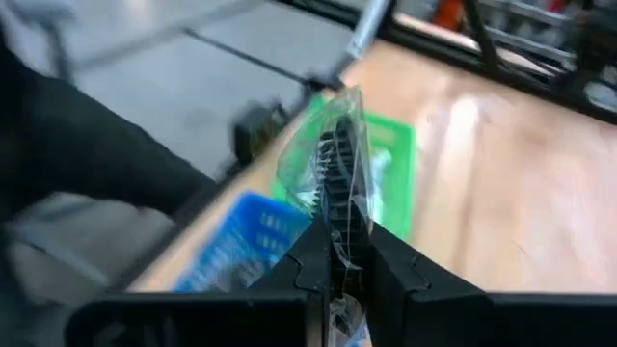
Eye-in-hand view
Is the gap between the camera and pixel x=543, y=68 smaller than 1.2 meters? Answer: Yes.
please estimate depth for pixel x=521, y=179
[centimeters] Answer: 38.6 centimeters.
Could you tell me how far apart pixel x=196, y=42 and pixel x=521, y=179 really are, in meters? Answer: 2.246 meters.
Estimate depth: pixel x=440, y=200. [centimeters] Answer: 34.1 centimeters.
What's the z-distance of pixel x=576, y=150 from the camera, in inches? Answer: 17.7 inches.
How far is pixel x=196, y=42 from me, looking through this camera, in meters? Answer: 2.142 meters.
